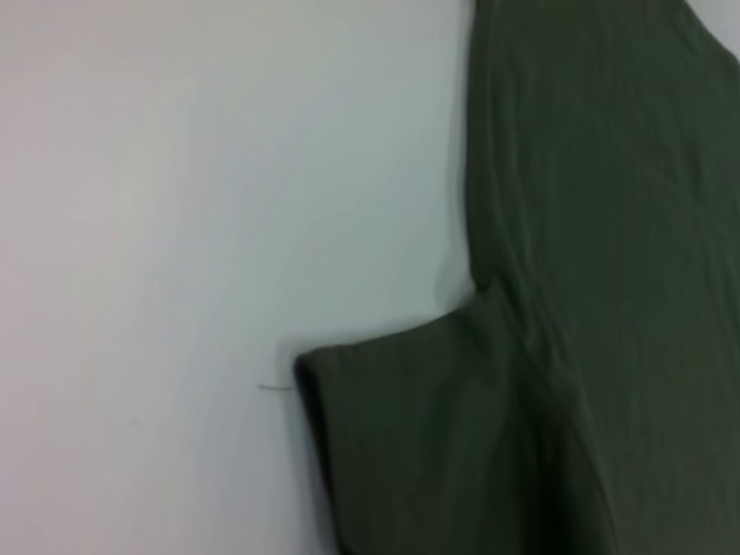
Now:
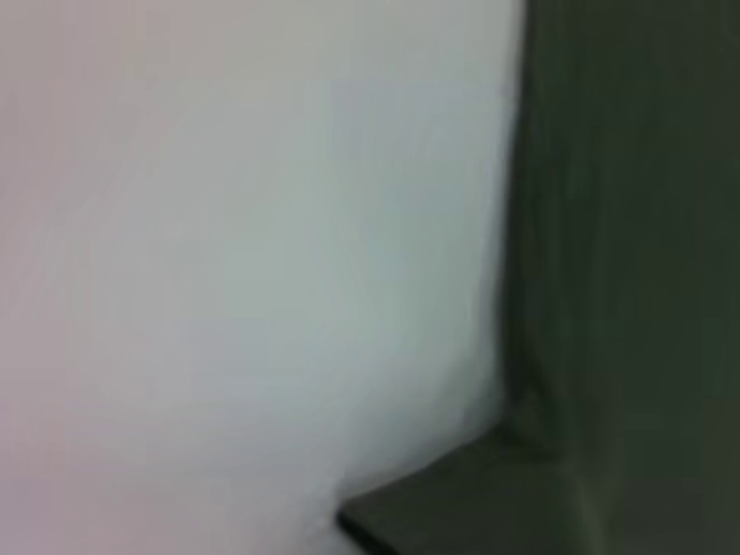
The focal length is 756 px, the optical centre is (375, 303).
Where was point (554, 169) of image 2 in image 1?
[507, 79]
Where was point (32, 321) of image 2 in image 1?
out of view
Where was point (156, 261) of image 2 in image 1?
[55, 20]
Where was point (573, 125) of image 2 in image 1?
[525, 44]
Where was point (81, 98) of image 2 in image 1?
out of view
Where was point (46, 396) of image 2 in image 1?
out of view
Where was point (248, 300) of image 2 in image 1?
[169, 101]
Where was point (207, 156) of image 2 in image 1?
out of view
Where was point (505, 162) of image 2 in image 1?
[459, 57]
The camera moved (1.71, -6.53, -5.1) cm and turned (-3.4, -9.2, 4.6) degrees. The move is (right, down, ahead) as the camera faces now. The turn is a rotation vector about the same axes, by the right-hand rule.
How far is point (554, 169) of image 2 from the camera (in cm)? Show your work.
Match in image 1: (507, 79)
Lens distortion: small
Corrected for the turn = (507, 79) rotated by (3.4, 9.2, -4.6) degrees = (619, 3)
Parallax in y = 3 - 169 = -166 px
Pixels from centre = 3 - 303 = -300 px
Depth = (focal length * move down - pixels from centre * move ahead) / parallax = (756 * (-6.53) - (-300) * (-5.1)) / (-166) = (-4936.68 - 1530) / (-166) = -6466.68 / (-166) = 39.0 cm
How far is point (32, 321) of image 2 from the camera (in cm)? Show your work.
Match in image 1: out of view, so can't triangulate
Depth by eye ≈ 22.6 cm
